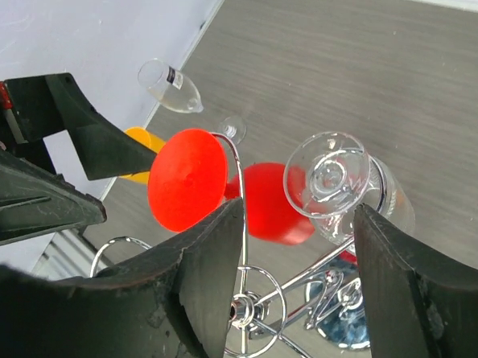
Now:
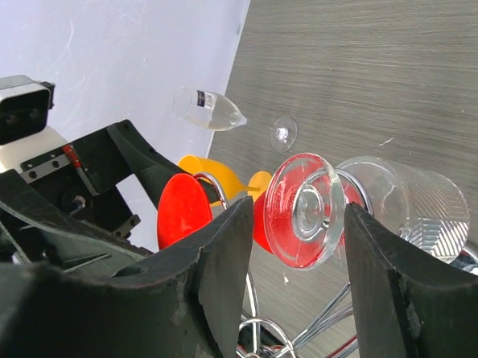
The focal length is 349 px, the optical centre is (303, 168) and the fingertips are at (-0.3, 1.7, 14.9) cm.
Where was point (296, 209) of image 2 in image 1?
[315, 173]
